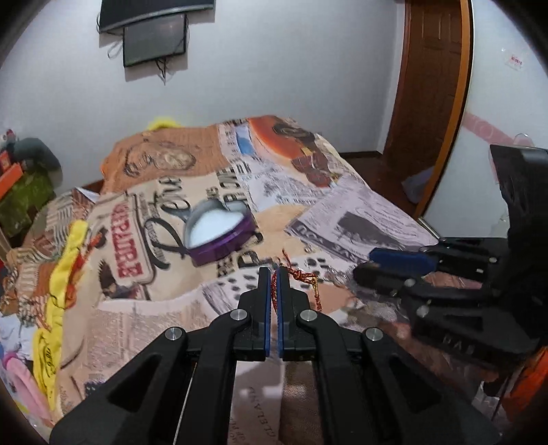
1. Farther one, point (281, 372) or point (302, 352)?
point (281, 372)
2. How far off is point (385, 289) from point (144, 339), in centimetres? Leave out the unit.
23.6
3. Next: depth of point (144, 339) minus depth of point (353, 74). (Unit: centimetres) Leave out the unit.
-122.5
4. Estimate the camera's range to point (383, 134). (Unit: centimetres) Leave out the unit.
191.9
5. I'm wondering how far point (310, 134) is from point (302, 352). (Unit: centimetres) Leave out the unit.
76.9
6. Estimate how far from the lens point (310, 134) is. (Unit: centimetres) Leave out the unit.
73.0
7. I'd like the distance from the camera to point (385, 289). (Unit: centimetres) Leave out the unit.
12.0
